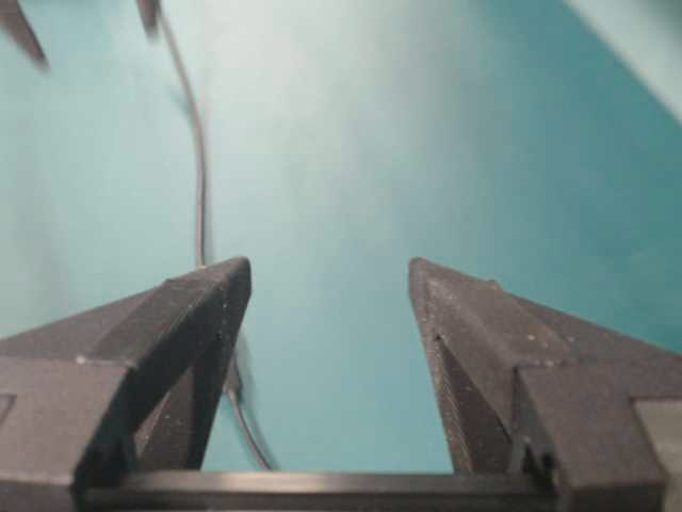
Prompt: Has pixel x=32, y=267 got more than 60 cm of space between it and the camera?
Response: No.

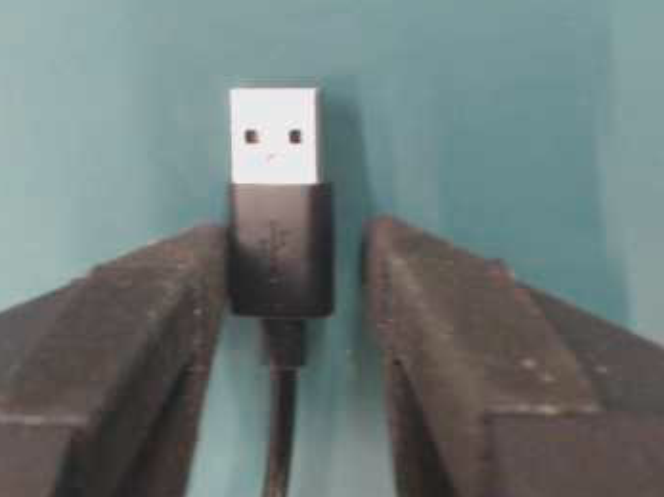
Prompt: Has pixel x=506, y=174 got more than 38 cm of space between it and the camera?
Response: No.

